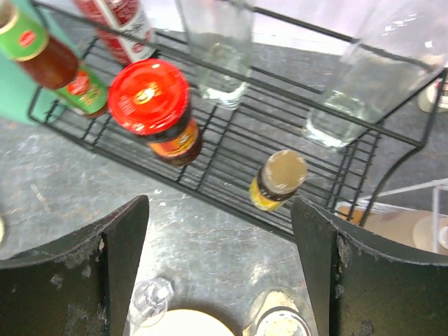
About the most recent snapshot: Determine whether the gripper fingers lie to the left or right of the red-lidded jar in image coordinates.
right
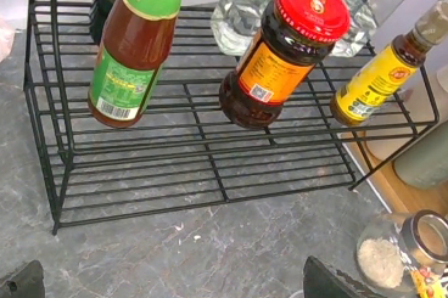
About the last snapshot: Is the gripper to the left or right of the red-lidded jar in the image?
left
